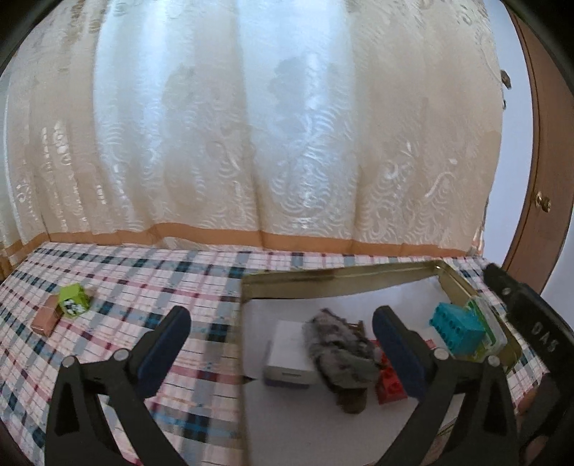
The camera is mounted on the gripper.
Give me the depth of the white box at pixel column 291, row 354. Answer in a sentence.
The white box at pixel column 291, row 354 has a depth from the camera of 14.6 cm.

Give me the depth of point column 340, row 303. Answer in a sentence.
Point column 340, row 303 has a depth from the camera of 24.9 cm.

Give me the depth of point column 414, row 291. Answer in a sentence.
Point column 414, row 291 has a depth from the camera of 25.9 cm.

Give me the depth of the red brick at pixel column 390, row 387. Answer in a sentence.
The red brick at pixel column 390, row 387 has a depth from the camera of 13.4 cm.

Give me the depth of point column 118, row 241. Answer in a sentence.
Point column 118, row 241 has a depth from the camera of 34.6 cm.

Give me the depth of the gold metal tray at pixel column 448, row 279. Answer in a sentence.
The gold metal tray at pixel column 448, row 279 has a depth from the camera of 24.7 cm.

